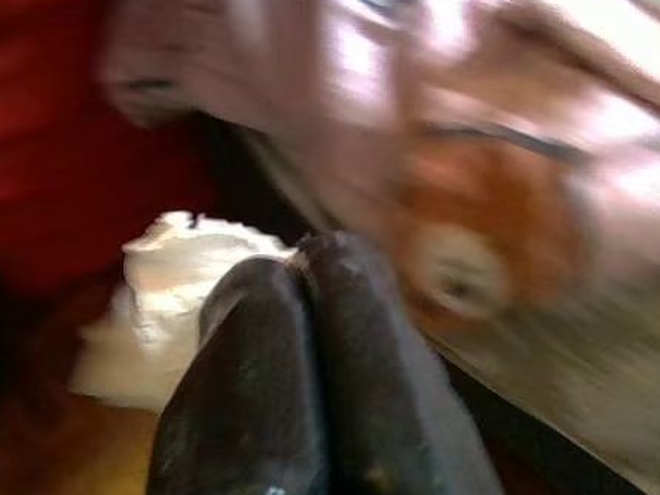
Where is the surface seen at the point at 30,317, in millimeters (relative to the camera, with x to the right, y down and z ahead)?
(-430, 101, 814)

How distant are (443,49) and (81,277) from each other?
64.9 centimetres

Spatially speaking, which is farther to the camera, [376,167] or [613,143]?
[376,167]

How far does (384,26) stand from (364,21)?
0.042 ft

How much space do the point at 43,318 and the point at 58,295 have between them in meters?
0.039

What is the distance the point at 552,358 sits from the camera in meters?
0.463

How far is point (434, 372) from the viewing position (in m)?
0.067

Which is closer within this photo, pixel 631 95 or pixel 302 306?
pixel 302 306

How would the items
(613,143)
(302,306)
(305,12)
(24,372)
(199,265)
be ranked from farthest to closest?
(24,372) > (305,12) > (613,143) > (199,265) > (302,306)

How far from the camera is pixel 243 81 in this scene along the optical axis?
1.446ft

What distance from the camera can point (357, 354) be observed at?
63 mm

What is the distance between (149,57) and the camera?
49.5 centimetres

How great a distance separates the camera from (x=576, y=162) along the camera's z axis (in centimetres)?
32.8

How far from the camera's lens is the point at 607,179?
32.4cm

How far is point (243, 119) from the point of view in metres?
0.481

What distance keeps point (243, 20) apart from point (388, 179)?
15.6 cm

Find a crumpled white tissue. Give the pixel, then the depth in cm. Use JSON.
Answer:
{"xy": [168, 292], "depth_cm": 11.8}

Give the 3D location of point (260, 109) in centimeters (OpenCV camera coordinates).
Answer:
(-5.4, -10.6, 45.4)
